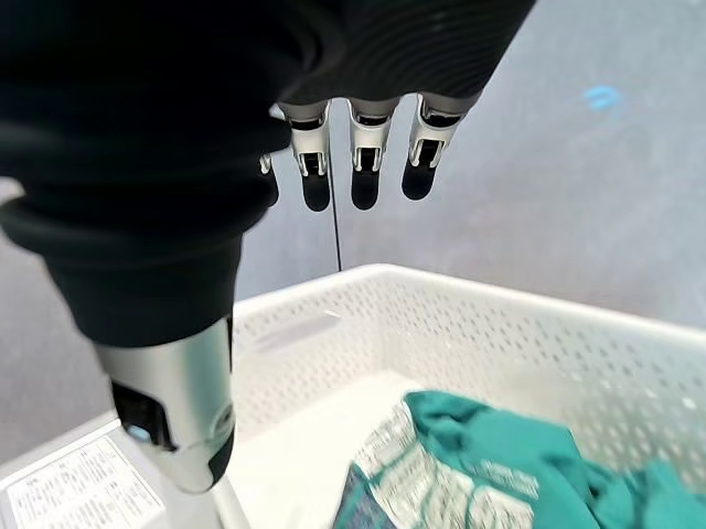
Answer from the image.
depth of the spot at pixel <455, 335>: 14.4 inches
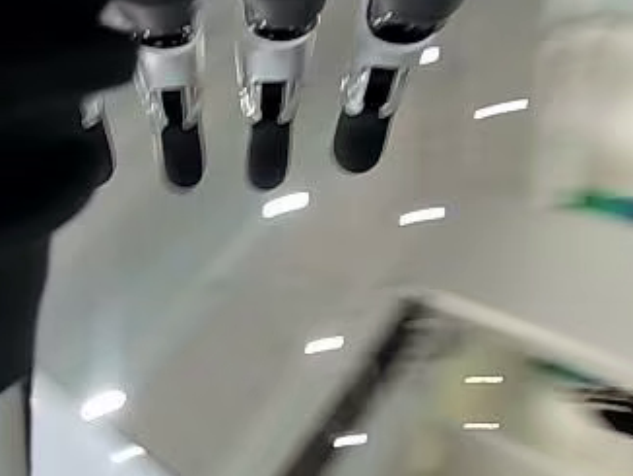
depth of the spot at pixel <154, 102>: 6.6 inches
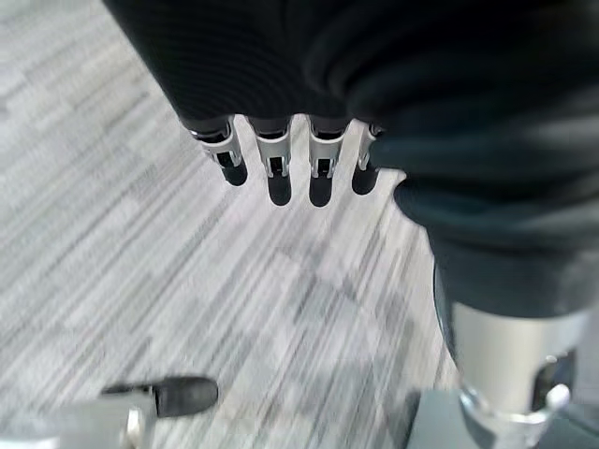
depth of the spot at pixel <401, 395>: 25.4 inches
